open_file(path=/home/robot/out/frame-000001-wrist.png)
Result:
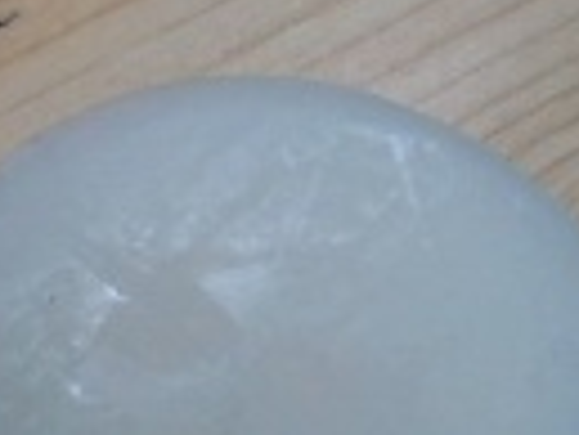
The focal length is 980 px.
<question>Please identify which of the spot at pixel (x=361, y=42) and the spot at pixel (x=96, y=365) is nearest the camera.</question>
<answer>spot at pixel (x=96, y=365)</answer>
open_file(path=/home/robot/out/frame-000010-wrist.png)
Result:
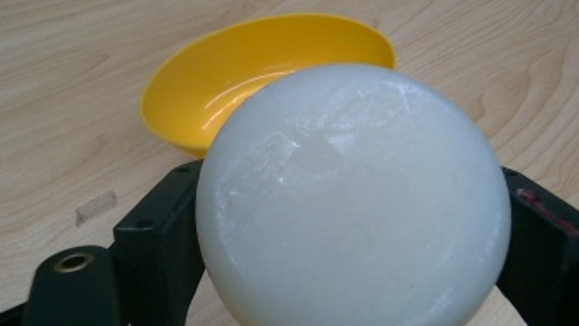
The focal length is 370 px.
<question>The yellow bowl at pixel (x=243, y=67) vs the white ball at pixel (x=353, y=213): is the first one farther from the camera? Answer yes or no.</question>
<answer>Yes</answer>
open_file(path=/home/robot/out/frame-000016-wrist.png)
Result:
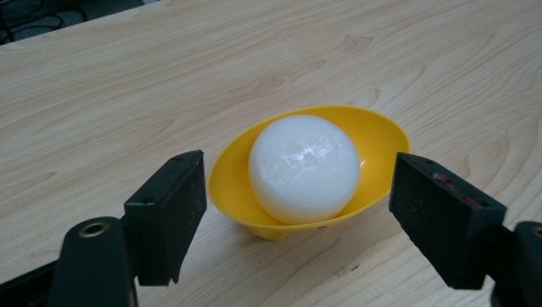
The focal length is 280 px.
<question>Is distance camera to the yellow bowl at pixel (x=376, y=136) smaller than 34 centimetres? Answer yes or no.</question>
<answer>Yes</answer>
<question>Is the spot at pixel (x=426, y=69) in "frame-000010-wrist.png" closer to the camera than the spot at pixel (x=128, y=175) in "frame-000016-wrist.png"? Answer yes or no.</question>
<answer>No</answer>
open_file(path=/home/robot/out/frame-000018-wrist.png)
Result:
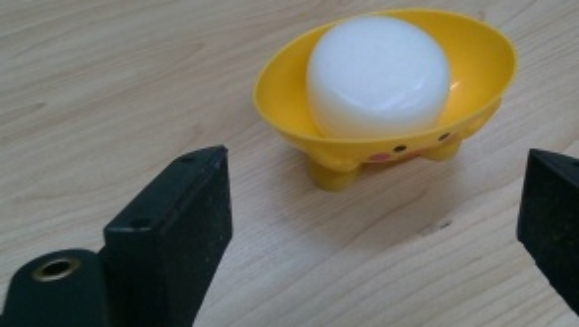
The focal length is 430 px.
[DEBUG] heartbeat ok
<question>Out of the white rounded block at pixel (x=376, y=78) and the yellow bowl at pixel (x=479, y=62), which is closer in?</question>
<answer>white rounded block</answer>
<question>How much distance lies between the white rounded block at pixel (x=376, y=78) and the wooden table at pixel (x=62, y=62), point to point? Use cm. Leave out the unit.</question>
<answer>20.6</answer>
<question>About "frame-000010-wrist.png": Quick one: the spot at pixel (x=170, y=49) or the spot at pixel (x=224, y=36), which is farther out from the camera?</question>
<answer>spot at pixel (x=170, y=49)</answer>
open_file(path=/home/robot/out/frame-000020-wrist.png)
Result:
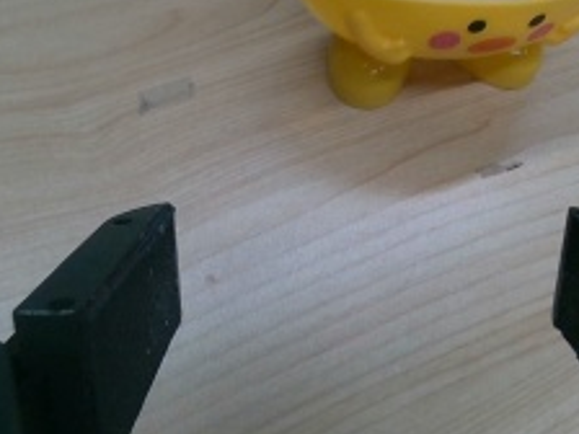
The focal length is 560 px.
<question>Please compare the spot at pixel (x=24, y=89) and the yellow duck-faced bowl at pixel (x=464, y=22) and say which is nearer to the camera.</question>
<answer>yellow duck-faced bowl at pixel (x=464, y=22)</answer>
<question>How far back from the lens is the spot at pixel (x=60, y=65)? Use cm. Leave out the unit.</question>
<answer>21.2</answer>
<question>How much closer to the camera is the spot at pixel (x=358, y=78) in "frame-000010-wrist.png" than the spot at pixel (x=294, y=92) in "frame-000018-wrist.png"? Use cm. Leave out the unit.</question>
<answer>13.1</answer>
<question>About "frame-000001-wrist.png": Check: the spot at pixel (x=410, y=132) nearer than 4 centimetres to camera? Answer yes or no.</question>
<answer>No</answer>
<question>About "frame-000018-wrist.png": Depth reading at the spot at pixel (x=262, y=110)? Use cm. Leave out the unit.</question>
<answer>19.1</answer>
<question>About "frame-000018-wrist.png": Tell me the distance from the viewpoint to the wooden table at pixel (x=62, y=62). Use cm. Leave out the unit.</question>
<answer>28.1</answer>
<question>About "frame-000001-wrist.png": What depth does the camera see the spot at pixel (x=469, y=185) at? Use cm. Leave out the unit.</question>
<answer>8.1</answer>
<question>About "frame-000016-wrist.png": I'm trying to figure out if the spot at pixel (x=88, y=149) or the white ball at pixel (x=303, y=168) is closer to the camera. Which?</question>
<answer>white ball at pixel (x=303, y=168)</answer>
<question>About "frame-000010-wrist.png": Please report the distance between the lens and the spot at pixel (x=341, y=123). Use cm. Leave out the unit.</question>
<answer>7.3</answer>
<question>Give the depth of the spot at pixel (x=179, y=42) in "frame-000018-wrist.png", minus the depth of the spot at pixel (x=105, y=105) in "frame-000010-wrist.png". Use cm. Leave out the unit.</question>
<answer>5.7</answer>
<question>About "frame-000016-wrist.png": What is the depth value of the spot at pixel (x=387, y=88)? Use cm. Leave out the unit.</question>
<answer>27.0</answer>
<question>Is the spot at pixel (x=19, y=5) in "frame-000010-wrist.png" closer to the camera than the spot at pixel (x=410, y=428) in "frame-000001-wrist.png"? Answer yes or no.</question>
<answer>No</answer>
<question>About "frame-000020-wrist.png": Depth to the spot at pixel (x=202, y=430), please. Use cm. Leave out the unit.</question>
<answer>15.5</answer>
